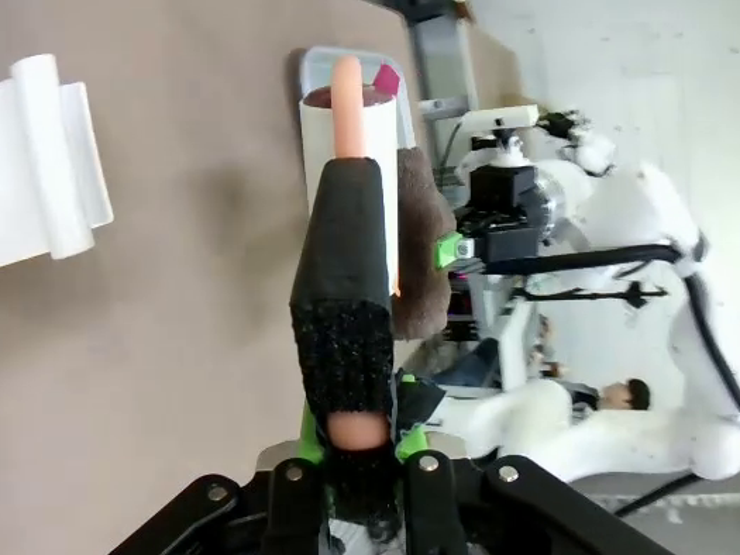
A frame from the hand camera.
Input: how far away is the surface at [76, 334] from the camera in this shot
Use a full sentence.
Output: Measured from the camera, the surface at [76, 334] is 32.3 cm away.
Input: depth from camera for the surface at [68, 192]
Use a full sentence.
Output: The surface at [68, 192] is at a depth of 22.9 cm.
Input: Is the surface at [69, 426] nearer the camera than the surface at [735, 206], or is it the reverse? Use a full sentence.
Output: Of the surface at [735, 206] and the surface at [69, 426], the one nearer the lens is the surface at [69, 426].
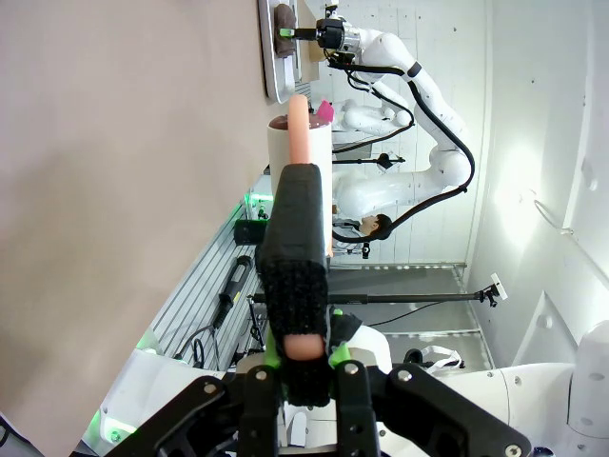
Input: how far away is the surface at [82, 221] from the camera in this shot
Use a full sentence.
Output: Measured from the camera, the surface at [82, 221] is 22.5 cm away.
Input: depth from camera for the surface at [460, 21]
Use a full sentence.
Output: The surface at [460, 21] is at a depth of 329.3 cm.
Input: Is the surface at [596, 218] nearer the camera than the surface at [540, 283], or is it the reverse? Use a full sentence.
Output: Of the surface at [540, 283] and the surface at [596, 218], the one nearer the lens is the surface at [596, 218].
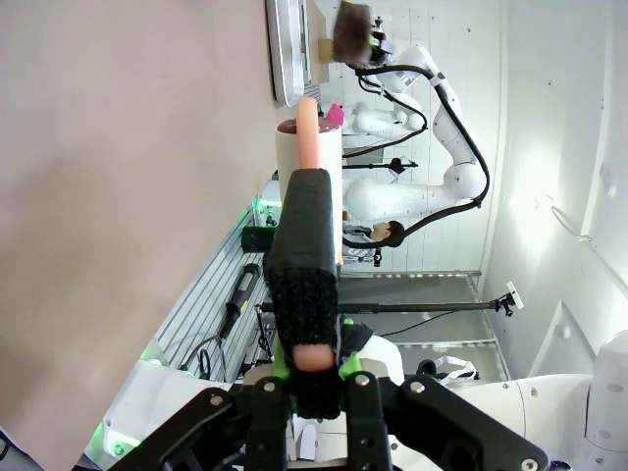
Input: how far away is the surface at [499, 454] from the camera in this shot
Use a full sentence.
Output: Measured from the camera, the surface at [499, 454] is 7.5 cm away.
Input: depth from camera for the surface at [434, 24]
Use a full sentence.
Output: The surface at [434, 24] is at a depth of 338.6 cm.
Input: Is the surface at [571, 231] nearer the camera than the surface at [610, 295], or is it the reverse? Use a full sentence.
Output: Of the surface at [610, 295] and the surface at [571, 231], the one nearer the lens is the surface at [610, 295].
